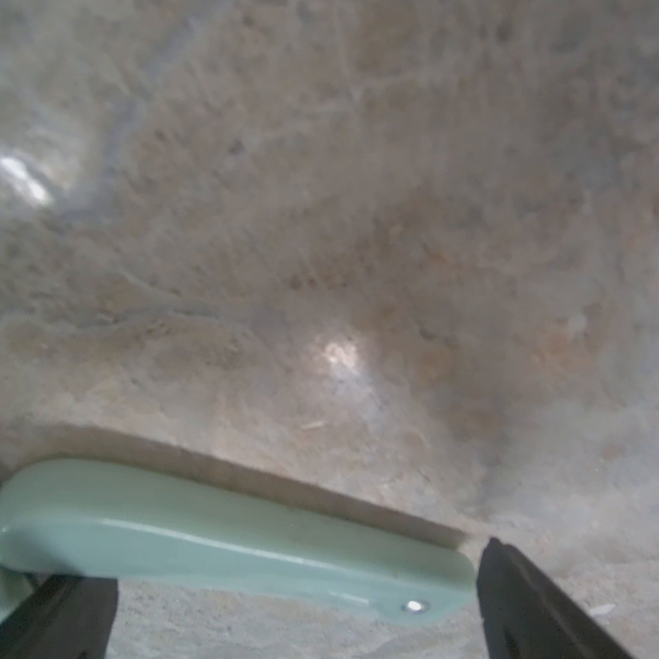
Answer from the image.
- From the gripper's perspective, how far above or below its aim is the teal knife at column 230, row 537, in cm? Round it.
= 2 up
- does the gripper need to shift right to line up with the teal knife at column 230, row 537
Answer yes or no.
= No
